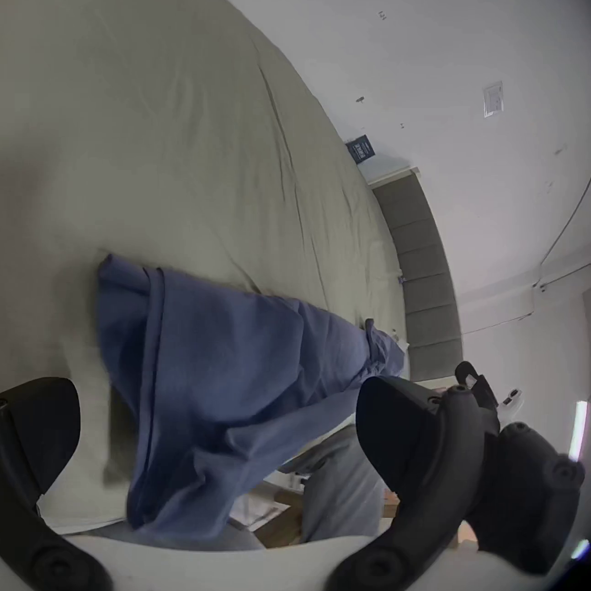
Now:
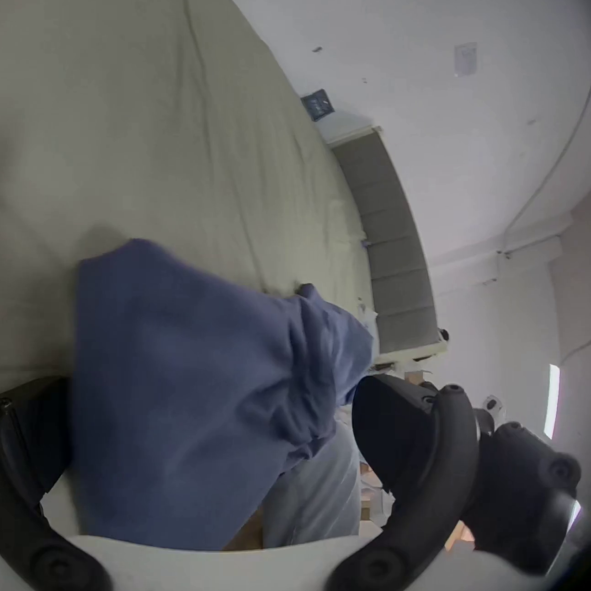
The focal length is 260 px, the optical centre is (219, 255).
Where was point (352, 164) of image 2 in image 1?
[390, 205]
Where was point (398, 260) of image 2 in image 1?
[430, 296]
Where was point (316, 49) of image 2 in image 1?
[359, 98]
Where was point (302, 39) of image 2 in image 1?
[347, 90]
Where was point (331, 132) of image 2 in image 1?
[372, 174]
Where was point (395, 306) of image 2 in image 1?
[425, 338]
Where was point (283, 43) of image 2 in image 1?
[330, 94]
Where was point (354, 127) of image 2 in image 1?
[394, 169]
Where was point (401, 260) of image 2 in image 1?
[432, 295]
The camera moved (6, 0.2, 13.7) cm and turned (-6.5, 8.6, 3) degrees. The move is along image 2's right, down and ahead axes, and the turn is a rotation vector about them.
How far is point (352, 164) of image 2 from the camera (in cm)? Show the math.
In image 1: (390, 205)
Lens distortion: too large to triangulate
Depth ≈ 116.7 cm
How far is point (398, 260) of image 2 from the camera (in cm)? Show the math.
In image 1: (430, 296)
Lens distortion: too large to triangulate
Depth ≈ 94.2 cm
